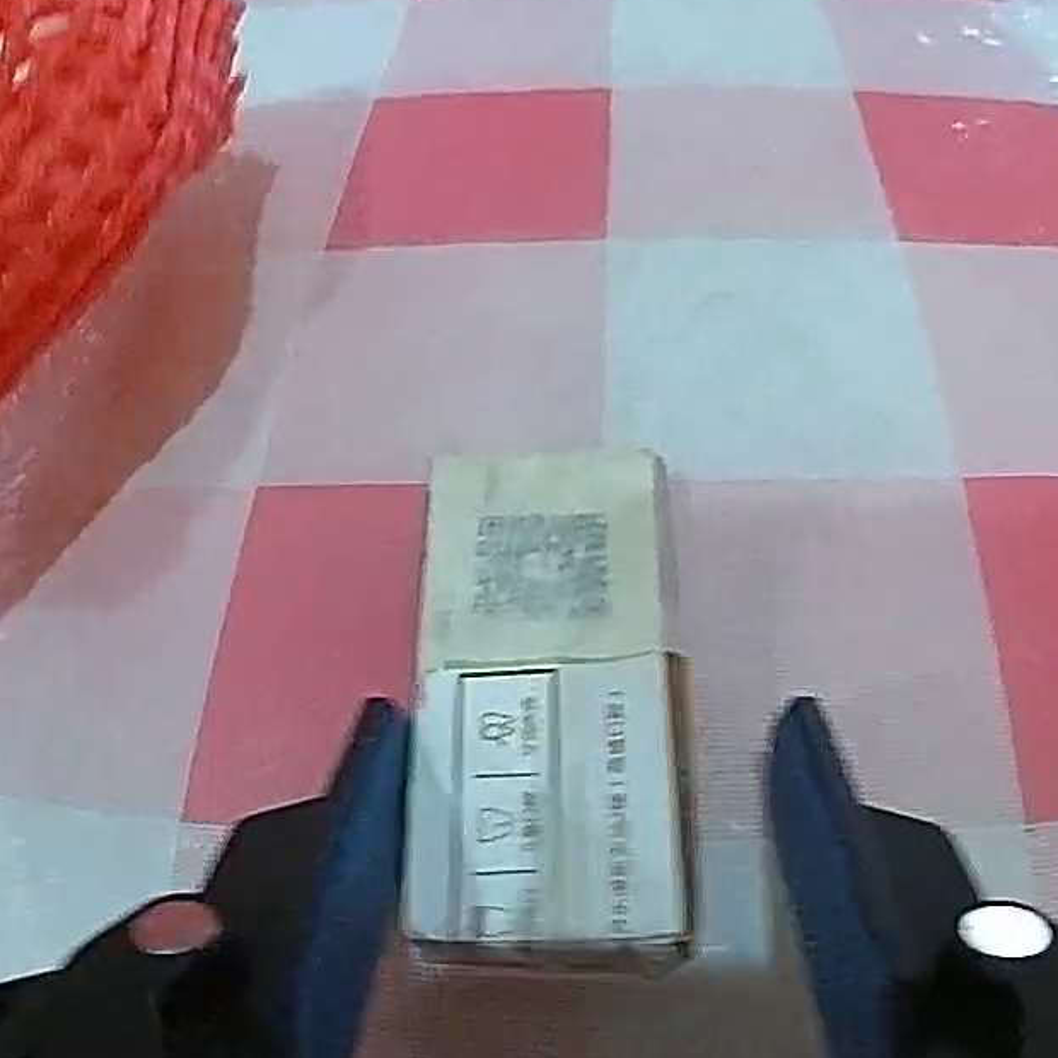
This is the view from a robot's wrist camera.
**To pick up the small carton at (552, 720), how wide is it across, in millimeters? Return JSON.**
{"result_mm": 31}

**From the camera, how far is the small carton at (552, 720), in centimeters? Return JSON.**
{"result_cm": 12}

